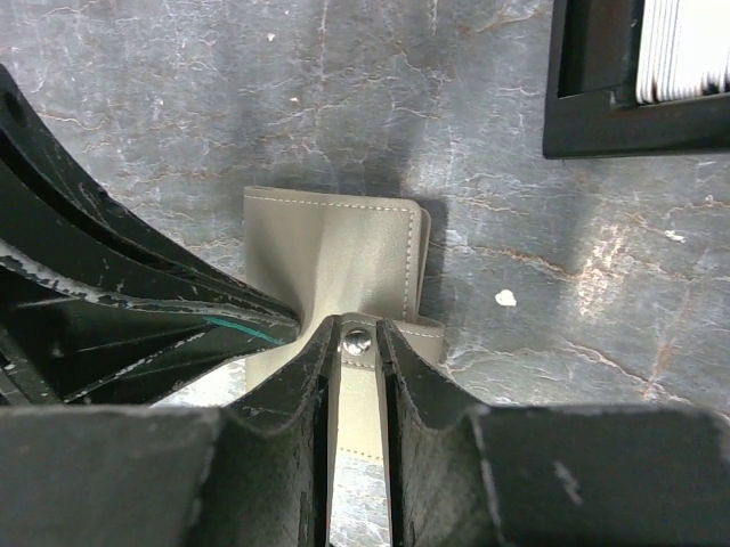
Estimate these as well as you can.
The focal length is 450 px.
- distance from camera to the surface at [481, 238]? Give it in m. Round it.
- 0.16 m
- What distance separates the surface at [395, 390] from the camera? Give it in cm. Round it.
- 9 cm
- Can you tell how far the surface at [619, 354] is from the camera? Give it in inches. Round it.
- 6 in
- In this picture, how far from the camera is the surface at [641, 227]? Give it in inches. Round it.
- 6 in
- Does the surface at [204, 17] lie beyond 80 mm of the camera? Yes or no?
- yes
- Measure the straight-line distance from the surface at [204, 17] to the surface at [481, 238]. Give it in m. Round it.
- 0.15 m
